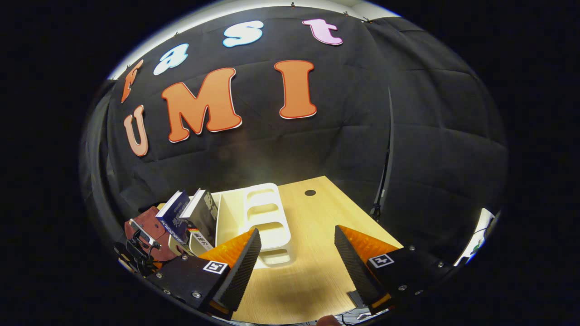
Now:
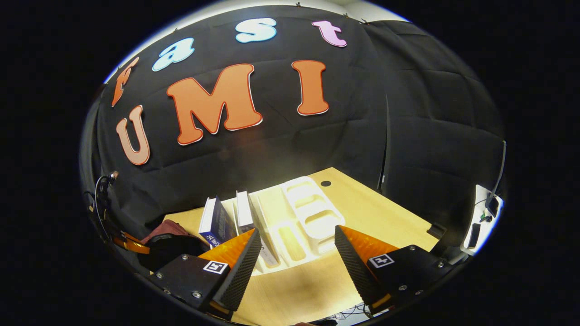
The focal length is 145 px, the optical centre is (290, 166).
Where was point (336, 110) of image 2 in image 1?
[327, 114]
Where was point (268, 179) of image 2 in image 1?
[250, 181]
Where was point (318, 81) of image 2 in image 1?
[305, 82]
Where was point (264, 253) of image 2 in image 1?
hidden
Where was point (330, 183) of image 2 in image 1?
[314, 192]
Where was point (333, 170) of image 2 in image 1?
[324, 179]
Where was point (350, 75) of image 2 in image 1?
[344, 76]
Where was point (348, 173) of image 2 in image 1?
[340, 184]
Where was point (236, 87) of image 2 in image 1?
[218, 90]
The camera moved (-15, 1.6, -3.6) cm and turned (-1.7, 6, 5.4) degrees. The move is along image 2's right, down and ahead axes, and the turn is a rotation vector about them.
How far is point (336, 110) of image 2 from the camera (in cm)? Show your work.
Match in image 1: (327, 114)
Lens distortion: too large to triangulate
Depth by eye: about 62.8 cm
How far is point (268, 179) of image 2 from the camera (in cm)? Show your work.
Match in image 1: (250, 181)
Lens distortion: small
Corrected for the turn = (250, 181) rotated by (1.7, -6, -5.4) degrees = (235, 182)
Parallax in x = 235 - 268 = -33 px
Pixels from centre = 235 - 290 = -55 px
Depth = (focal length * move right - pixels from centre * move ahead) / parallax = (145 * (-15) - (-55) * (-3.6)) / (-33) = (-2175 - 198) / (-33) = -2373 / (-33) = 71.9 cm
